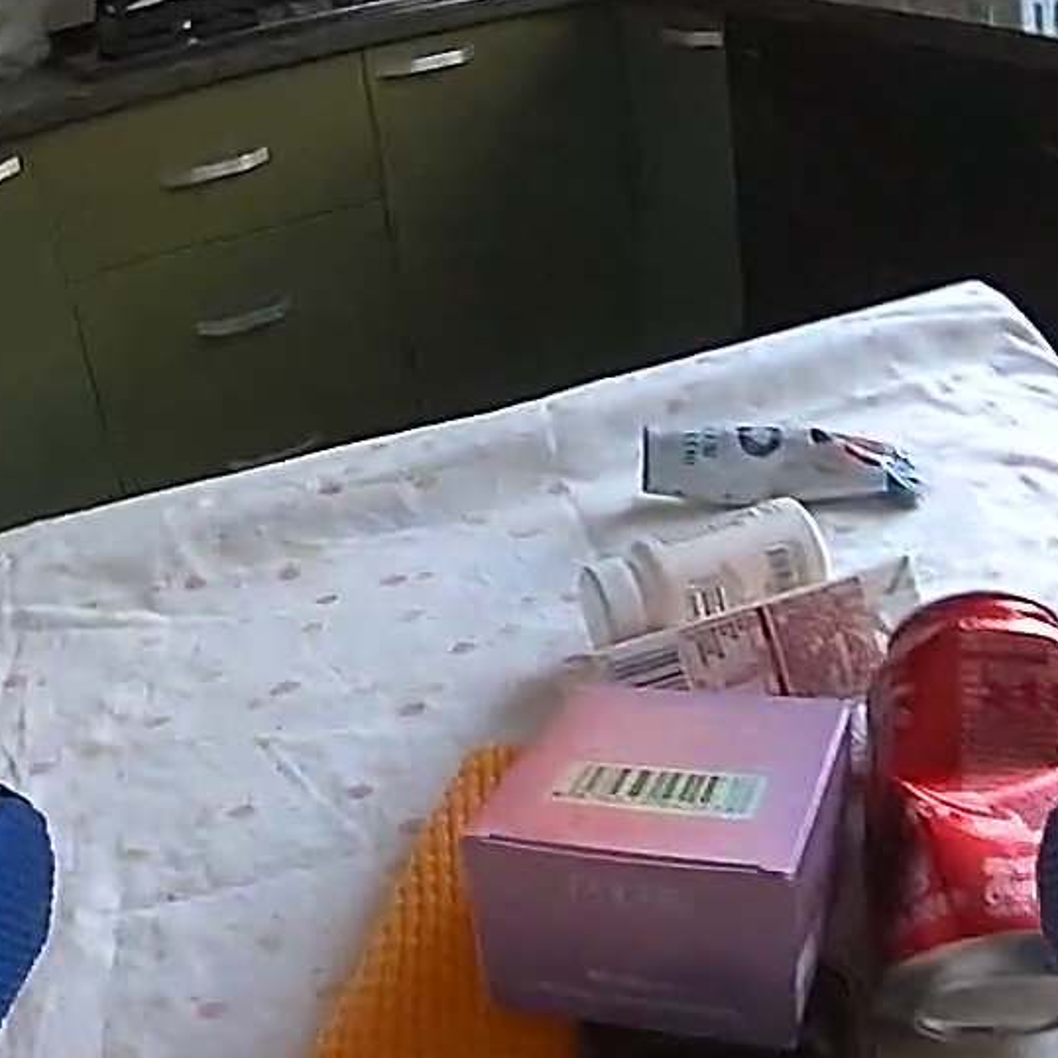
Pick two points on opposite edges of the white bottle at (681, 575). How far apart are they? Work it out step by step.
Actual span ≈ 9.0 cm
Edges: (581, 605), (821, 535)
Span in pixels = sqrt((821 - 581)^2 + (605 - 535)^2) = 250 px
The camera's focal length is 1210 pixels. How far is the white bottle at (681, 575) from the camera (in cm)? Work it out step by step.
Depth = focal length * actual span / span in pixels = 1210 * 9.0 / 250 = 43.6 cm
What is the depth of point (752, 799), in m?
0.265
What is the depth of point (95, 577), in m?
0.503
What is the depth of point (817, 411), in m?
0.586
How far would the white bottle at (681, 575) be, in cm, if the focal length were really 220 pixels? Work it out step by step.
Depth = focal length * actual span / span in pixels = 220 * 9.0 / 250 = 7.9 cm
